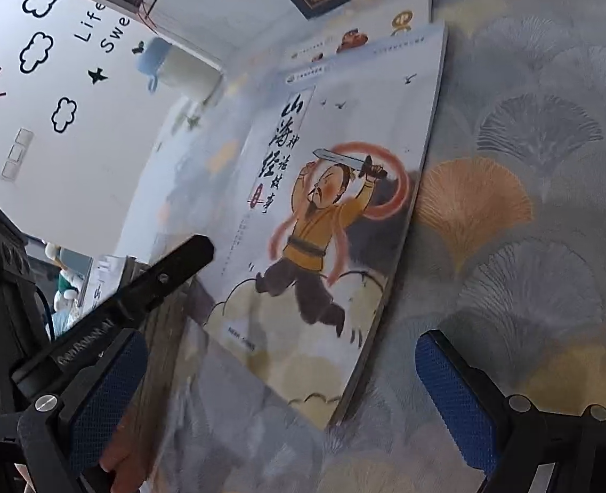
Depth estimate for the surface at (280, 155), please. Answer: 0.223 m.
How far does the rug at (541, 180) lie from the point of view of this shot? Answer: 0.100 m.
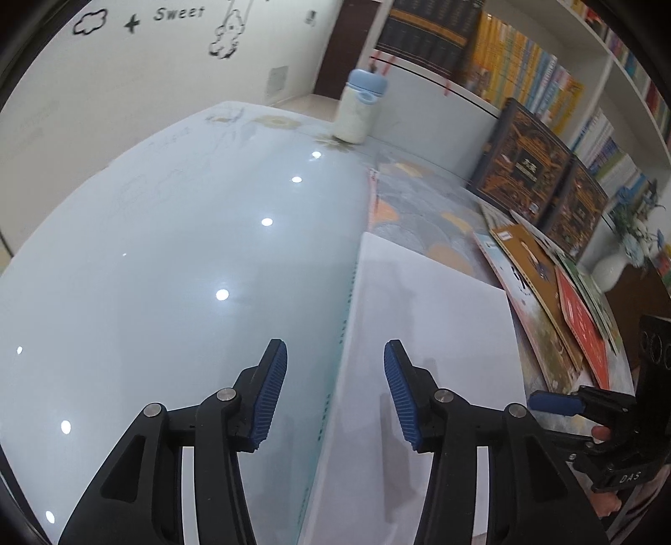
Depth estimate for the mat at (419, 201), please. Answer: 0.318 m.
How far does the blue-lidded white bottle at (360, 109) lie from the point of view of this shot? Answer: 0.350 m.
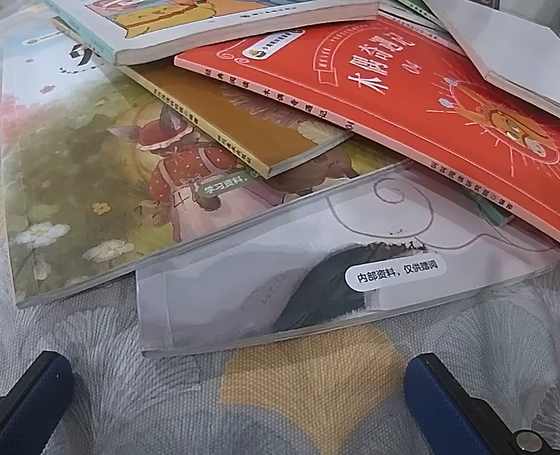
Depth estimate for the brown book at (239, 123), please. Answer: 0.142 m.
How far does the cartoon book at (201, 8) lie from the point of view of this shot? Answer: 0.191 m.
